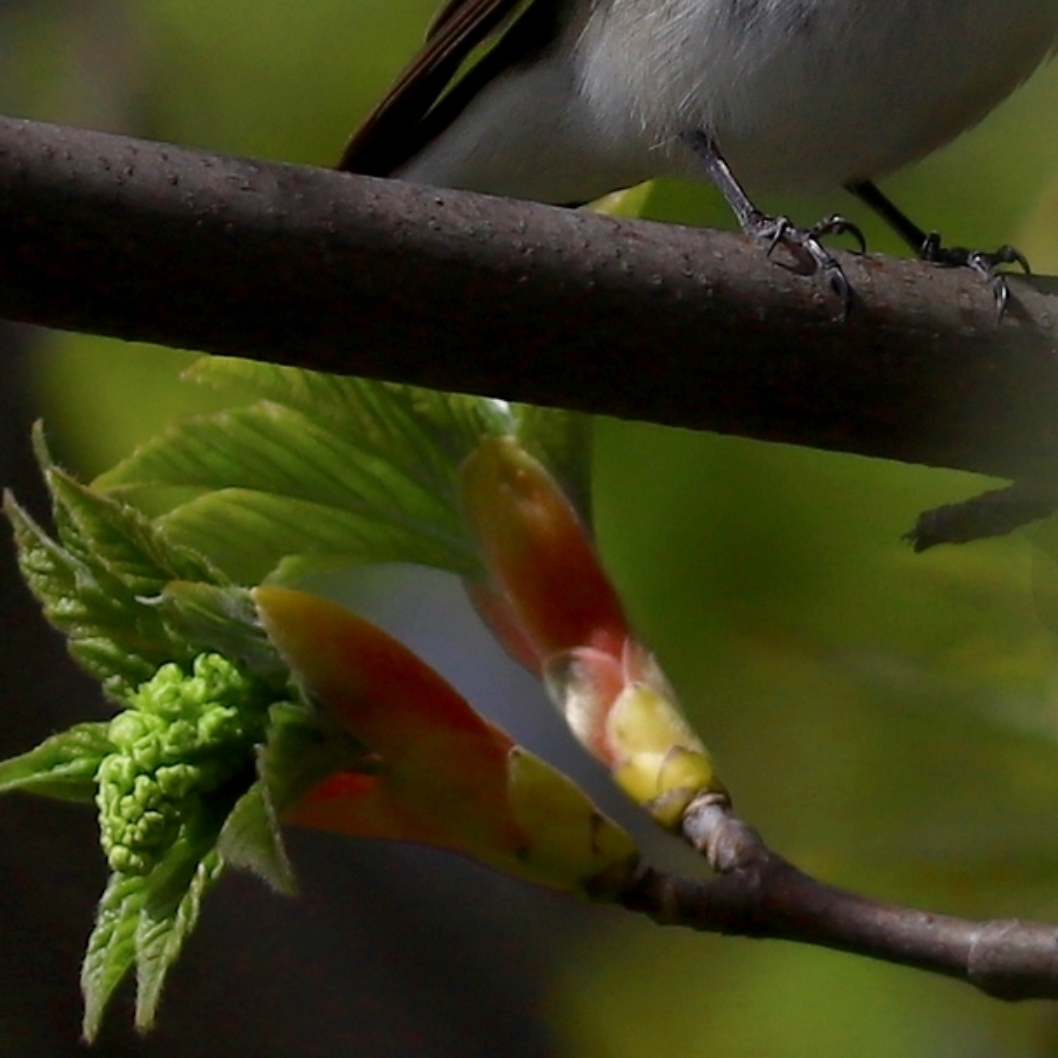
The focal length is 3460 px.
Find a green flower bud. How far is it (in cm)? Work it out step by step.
Pixel: (174, 754)
Opposite edges: (108, 862), (235, 664)
Span in pixels = √((235 - 108)² + (862 - 664)²) = 235 px
Actual span ≈ 2.3 cm
Distance from the camera = focal length · actual span / span in pixels = 3460 · 2.3 / 235 = 33.9 cm
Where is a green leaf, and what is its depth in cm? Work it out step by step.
Pixel: (311, 473)
Opposite edges: (96, 483), (513, 424)
Span in pixels = √((513 - 96)² + (483 - 424)²) = 421 px
Actual span ≈ 4.4 cm
Distance from the camera = focal length · actual span / span in pixels = 3460 · 4.4 / 421 = 36.2 cm
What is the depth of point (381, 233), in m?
0.35
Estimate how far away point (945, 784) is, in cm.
37.3
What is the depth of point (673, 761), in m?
0.38
